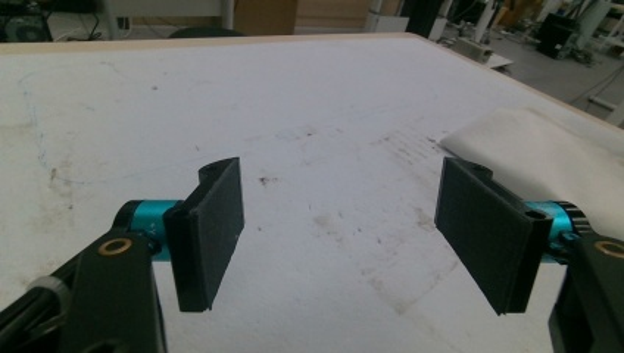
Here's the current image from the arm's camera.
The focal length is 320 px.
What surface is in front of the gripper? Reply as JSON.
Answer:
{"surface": "white tabletop with smudges and marks"}
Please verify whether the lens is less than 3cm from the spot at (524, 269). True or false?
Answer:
False
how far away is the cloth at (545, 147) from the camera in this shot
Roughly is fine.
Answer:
Around 29cm
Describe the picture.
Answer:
A gripper with two black fingers is open above a smudged white table, with a pale cloth lying at the right and a cluttered room behind.
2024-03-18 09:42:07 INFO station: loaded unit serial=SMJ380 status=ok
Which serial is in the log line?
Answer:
The serial in the log line is SMJ380.
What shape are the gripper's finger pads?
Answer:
Flat and roughly rectangular
